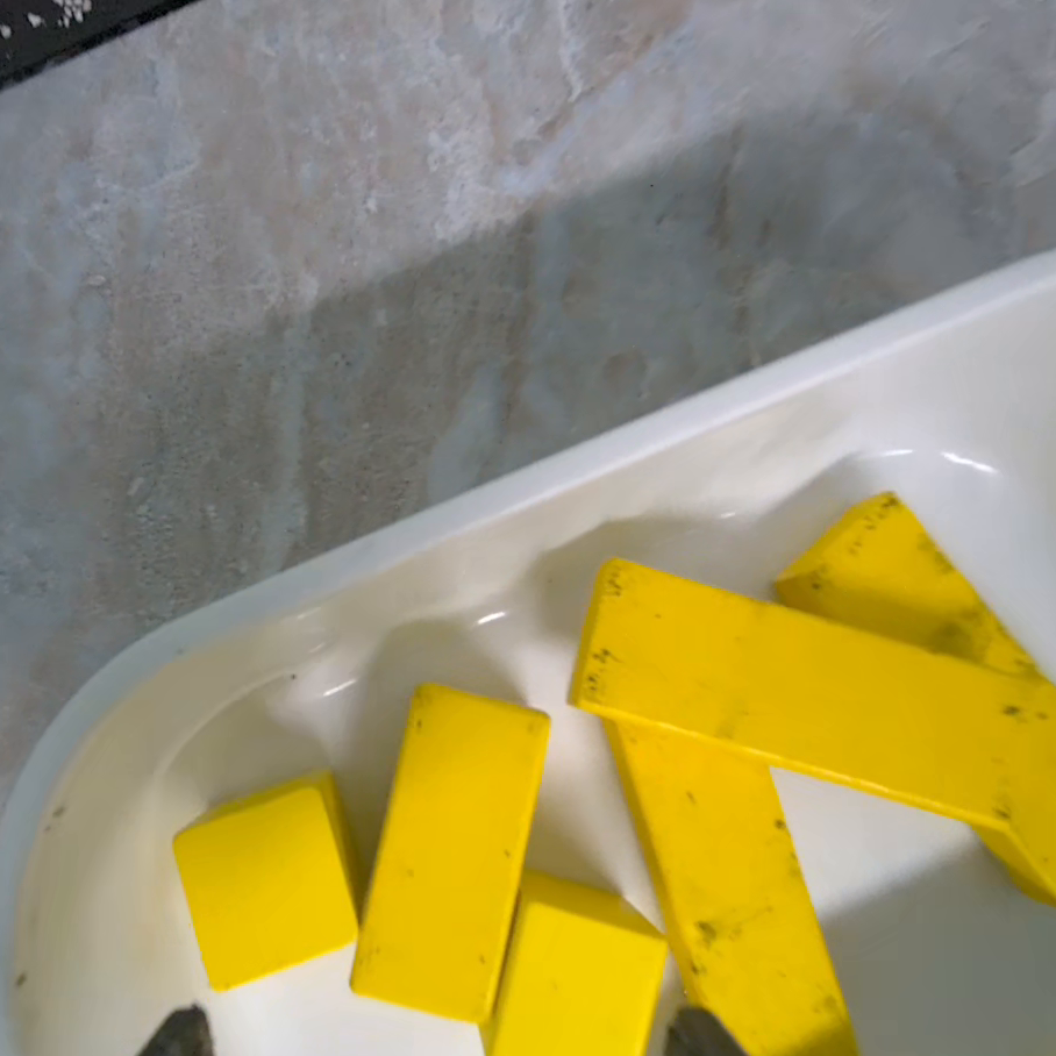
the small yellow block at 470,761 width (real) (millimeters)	28
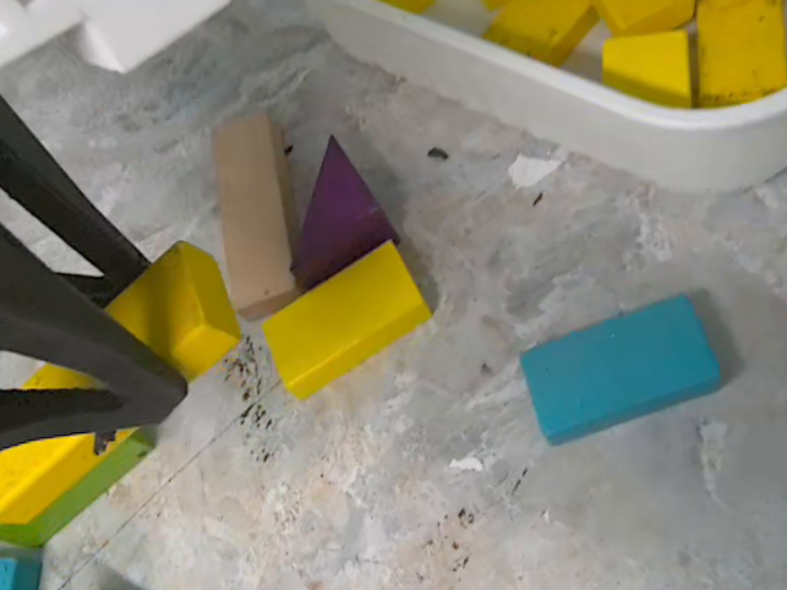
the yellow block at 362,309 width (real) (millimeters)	33
